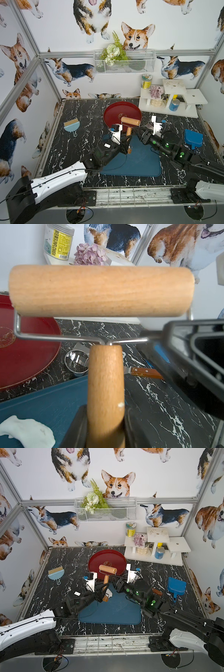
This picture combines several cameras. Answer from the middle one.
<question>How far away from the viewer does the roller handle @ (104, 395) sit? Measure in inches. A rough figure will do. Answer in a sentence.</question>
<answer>The roller handle @ (104, 395) is at a depth of 3 inches.</answer>
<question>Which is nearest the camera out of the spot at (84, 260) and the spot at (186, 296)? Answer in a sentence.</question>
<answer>Comparing the spot at (84, 260) and the spot at (186, 296), the smaller distance from the camera belongs to the spot at (186, 296).</answer>
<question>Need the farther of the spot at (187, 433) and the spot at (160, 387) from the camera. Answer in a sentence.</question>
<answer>Of the spot at (187, 433) and the spot at (160, 387), the camera is farther from the spot at (160, 387).</answer>
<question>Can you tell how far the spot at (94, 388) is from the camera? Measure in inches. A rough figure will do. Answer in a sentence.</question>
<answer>The spot at (94, 388) lies at roughly 3 inches from the camera.</answer>
